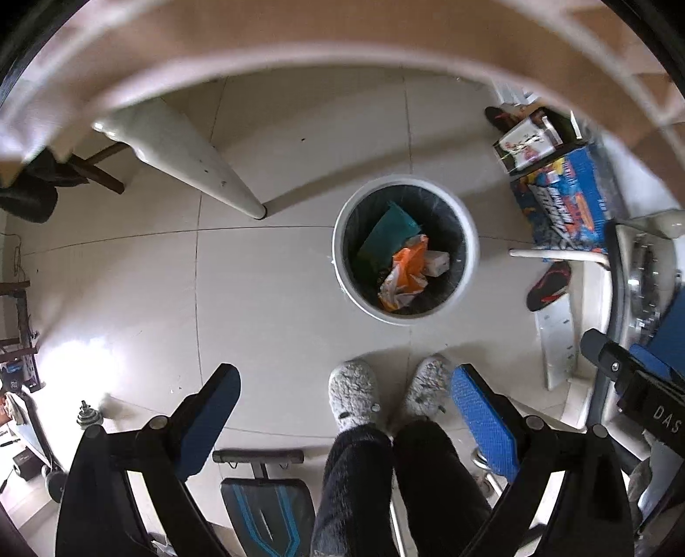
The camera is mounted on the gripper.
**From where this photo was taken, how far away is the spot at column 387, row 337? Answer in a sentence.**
The camera is separated from the spot at column 387, row 337 by 685 millimetres.

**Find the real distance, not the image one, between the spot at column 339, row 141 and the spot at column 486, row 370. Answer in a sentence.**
The direct distance between the spot at column 339, row 141 and the spot at column 486, row 370 works out to 798 millimetres.

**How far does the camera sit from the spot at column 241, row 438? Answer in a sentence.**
The z-distance from the camera to the spot at column 241, row 438 is 674 millimetres.

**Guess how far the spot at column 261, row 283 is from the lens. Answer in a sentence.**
In this image, the depth of the spot at column 261, row 283 is roughly 684 millimetres.

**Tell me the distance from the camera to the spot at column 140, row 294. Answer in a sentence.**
In this image, the depth of the spot at column 140, row 294 is roughly 679 millimetres.

